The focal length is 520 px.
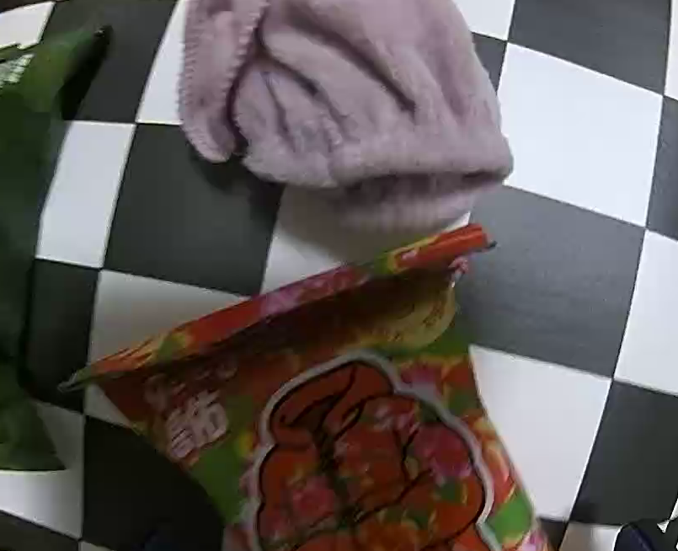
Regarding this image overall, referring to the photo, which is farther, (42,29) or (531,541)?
(42,29)

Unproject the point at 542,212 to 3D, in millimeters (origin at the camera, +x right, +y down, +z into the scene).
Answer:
(46, -16, 112)

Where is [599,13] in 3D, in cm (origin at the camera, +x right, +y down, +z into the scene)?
(6.4, -7.3, 11.2)

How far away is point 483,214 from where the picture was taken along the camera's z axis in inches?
4.45

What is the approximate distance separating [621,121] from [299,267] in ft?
0.282

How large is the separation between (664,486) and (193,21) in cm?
17.1

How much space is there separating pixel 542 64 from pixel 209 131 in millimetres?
79

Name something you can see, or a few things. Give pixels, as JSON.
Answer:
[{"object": "lilac cloth", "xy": [343, 56]}]

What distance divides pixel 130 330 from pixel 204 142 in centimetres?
4.8

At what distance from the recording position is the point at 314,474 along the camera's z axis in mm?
110

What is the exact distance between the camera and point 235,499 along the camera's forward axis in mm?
112

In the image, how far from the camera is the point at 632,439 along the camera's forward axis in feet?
0.360

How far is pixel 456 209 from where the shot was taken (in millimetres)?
112

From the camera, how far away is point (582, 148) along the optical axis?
0.112 meters

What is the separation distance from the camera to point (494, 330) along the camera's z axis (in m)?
0.112

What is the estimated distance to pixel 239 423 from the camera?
4.44 inches
